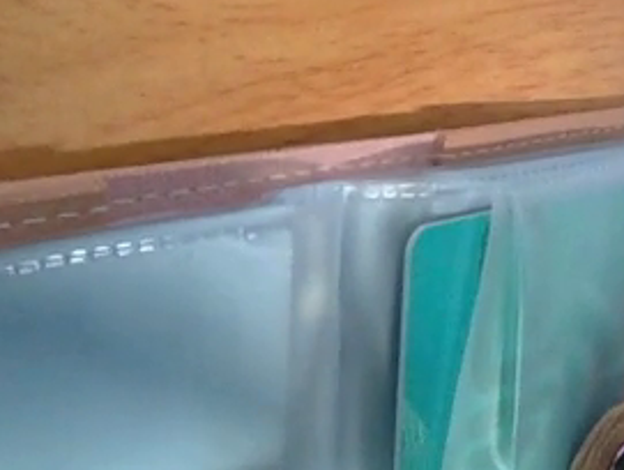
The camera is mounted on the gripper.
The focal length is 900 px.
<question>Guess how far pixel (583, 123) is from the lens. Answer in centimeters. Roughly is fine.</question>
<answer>13</answer>
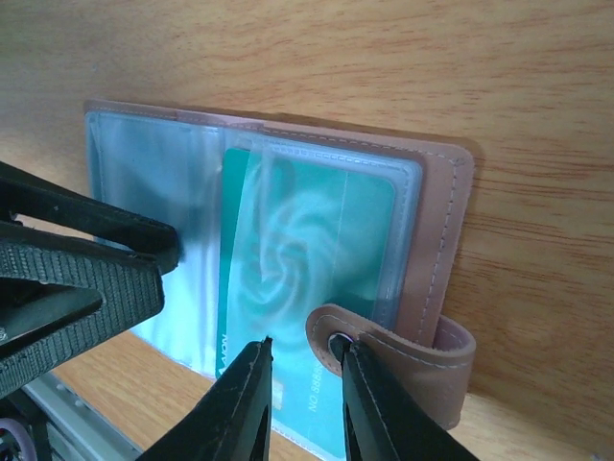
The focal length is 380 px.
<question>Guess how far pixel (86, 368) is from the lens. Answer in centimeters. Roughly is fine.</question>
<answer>23</answer>
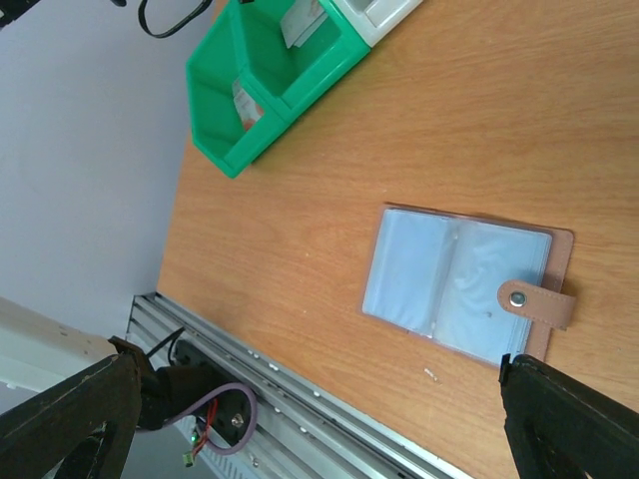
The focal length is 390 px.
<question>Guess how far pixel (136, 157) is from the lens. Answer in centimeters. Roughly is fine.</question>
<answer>71</answer>
